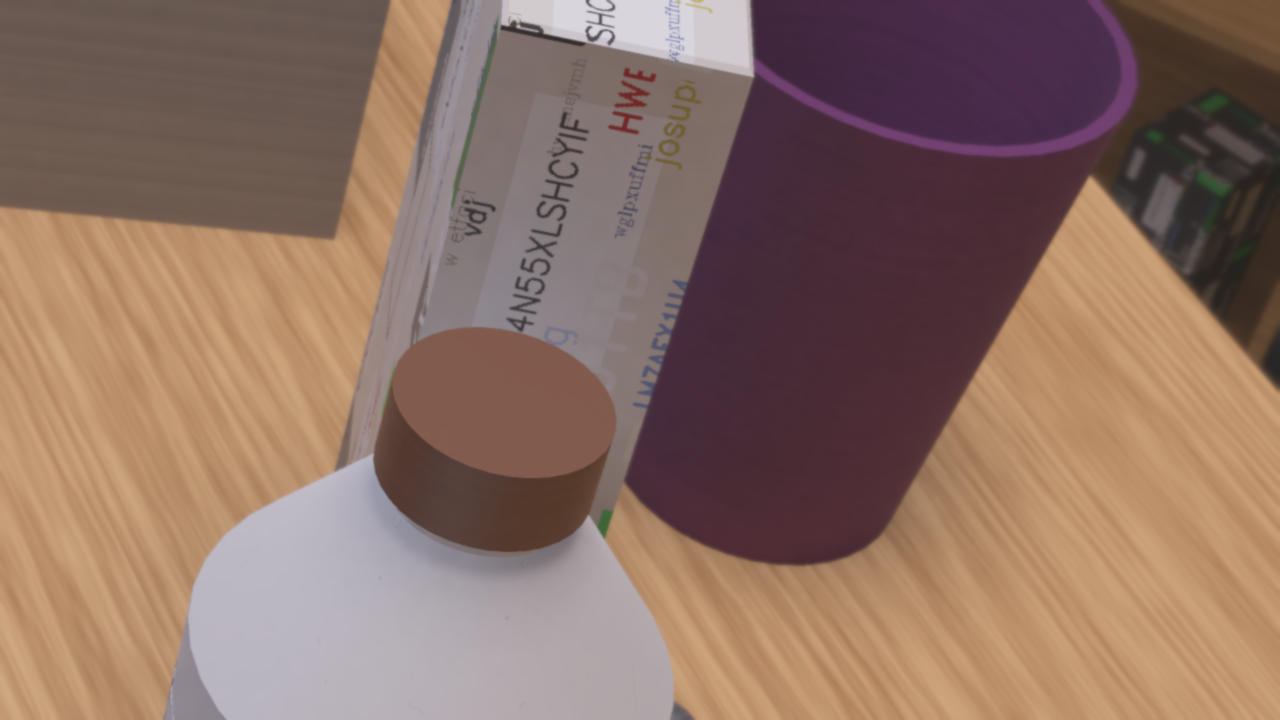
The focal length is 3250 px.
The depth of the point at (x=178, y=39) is 653mm.
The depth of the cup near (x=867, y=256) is 585mm.
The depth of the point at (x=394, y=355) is 513mm.
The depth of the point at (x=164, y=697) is 576mm.
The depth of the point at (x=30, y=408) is 627mm.
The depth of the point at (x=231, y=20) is 652mm.
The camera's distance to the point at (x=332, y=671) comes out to 426mm.
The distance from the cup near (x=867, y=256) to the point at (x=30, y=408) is 166mm.
